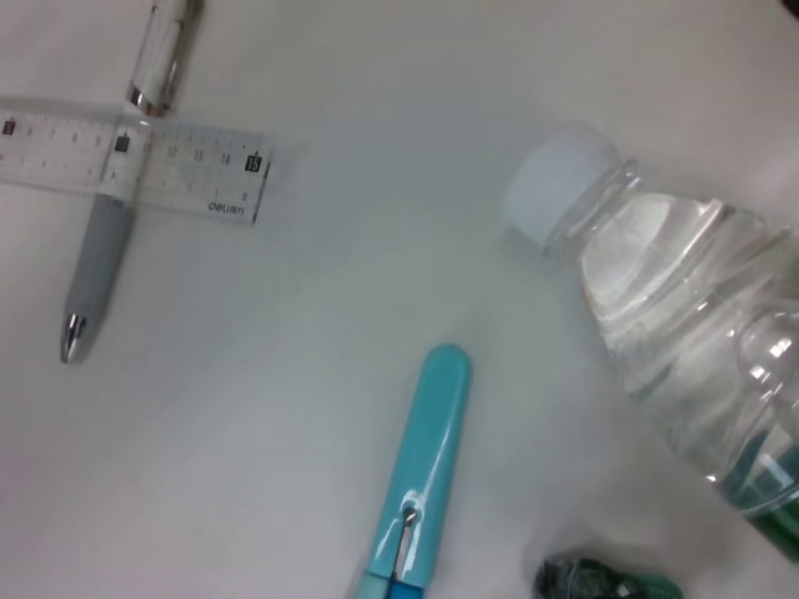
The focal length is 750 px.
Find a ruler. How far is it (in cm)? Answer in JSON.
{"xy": [63, 146], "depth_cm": 25.7}
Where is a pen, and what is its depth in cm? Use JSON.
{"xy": [176, 43], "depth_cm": 25.6}
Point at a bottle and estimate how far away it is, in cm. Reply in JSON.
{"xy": [689, 280], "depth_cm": 17.3}
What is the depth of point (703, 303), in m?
0.171
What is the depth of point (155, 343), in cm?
24.8
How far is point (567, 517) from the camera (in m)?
0.214
